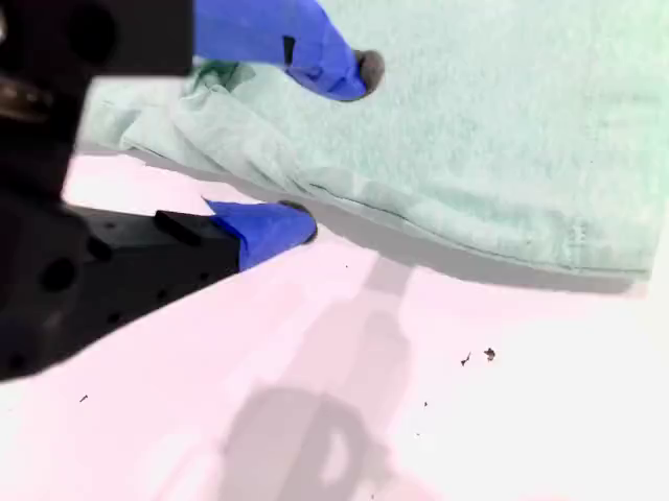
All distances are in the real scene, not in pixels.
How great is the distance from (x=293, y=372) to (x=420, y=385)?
4.4 centimetres

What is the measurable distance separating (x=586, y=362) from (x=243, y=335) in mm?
110

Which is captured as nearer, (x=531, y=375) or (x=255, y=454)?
(x=531, y=375)

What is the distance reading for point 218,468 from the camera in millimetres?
142

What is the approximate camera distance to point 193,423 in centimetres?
15.4

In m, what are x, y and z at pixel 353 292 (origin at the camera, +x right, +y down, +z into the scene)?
(0.005, 0.012, 0.132)

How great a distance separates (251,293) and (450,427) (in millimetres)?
85

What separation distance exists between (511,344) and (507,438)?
0.073 ft

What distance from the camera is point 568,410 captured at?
92 mm

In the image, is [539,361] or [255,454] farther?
[255,454]

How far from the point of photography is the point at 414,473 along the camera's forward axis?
0.350ft

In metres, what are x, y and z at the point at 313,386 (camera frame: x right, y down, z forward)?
(-0.008, 0.041, 0.131)

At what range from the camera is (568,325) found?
0.319ft

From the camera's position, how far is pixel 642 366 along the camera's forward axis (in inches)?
3.44

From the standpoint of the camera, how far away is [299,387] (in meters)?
0.13

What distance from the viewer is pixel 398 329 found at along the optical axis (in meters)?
0.12

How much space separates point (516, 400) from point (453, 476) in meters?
0.03

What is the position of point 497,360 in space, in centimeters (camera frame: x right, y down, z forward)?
(4.0, 2.6, 10.3)

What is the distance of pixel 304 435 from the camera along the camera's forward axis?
0.418ft

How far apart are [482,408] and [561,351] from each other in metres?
0.02

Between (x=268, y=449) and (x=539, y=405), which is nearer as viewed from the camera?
(x=539, y=405)
